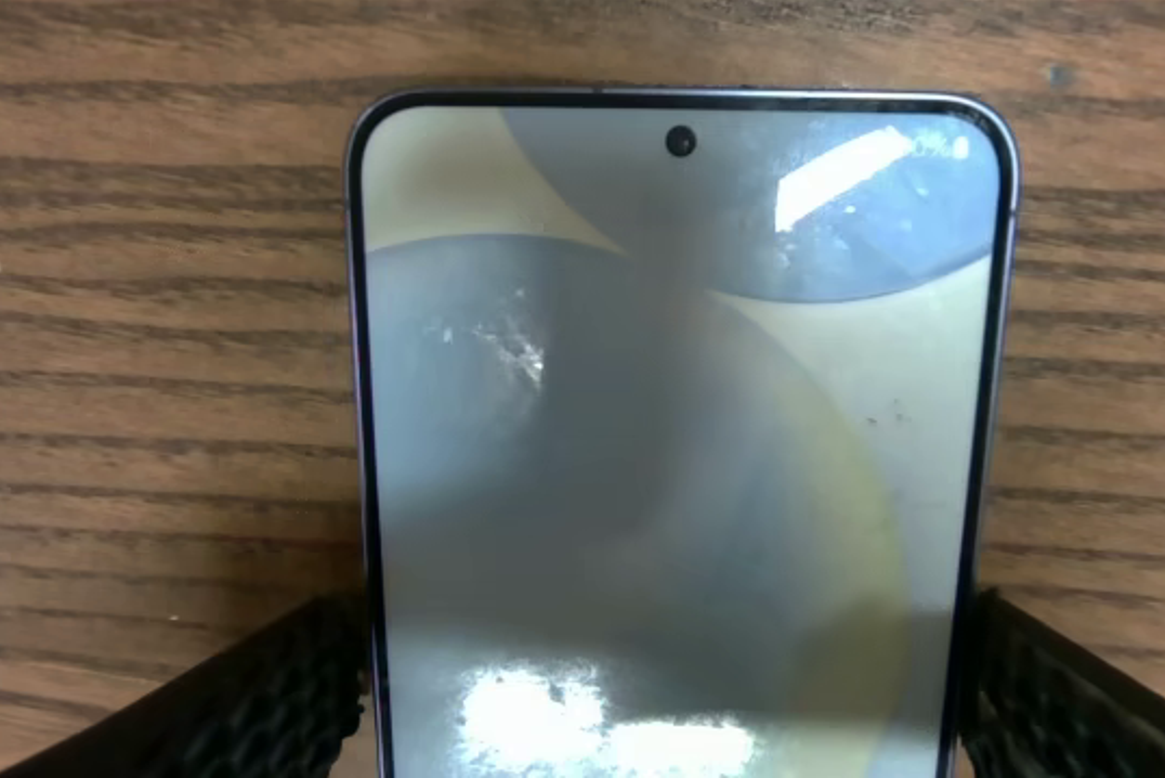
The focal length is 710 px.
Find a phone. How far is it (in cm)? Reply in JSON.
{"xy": [681, 276], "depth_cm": 8.4}
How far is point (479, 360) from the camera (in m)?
0.086
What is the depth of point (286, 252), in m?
0.088
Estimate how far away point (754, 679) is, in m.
0.092
